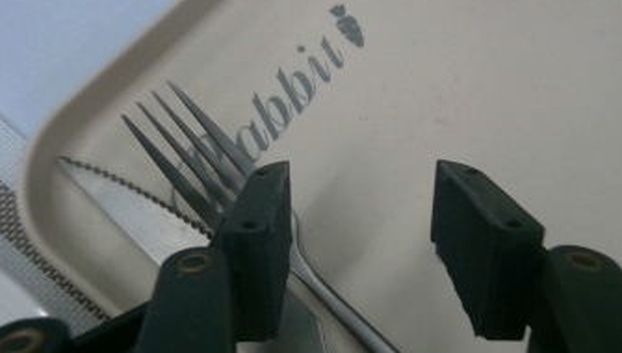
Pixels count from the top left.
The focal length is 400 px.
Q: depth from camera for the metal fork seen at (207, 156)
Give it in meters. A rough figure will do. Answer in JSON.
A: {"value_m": 0.14}
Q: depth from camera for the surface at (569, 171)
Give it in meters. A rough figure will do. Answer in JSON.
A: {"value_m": 0.15}
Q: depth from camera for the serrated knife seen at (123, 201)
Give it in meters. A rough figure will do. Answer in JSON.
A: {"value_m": 0.13}
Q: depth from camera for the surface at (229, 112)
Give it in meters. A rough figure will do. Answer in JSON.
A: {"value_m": 0.14}
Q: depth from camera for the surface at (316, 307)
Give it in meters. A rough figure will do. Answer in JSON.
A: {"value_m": 0.13}
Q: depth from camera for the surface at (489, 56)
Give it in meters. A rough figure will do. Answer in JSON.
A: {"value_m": 0.16}
